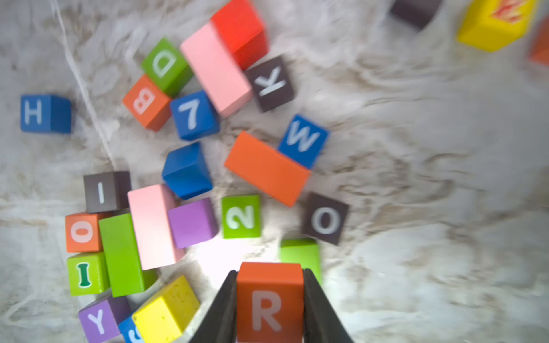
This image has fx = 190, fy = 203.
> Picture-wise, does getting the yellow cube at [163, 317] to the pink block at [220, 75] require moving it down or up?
up
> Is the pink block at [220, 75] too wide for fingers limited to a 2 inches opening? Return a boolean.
false
